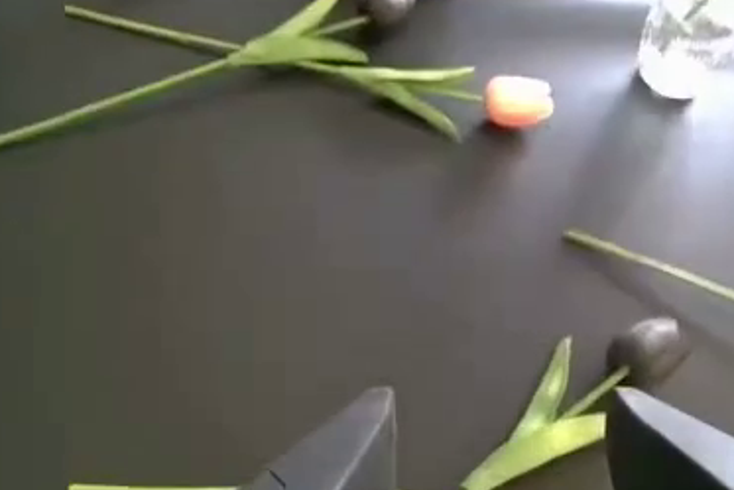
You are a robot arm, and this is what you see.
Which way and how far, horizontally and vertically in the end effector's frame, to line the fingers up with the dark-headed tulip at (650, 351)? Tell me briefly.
It's 0.095 m to the right and 0.088 m down.
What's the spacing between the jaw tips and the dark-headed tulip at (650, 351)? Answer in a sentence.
The Euclidean distance from the gripper fingertips to the dark-headed tulip at (650, 351) is 0.254 m.
